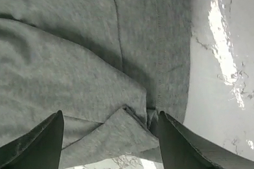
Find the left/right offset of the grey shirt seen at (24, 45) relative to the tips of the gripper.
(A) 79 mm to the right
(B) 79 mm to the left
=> B
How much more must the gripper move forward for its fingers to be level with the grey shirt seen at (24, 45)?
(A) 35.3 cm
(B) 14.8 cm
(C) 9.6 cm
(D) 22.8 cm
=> C
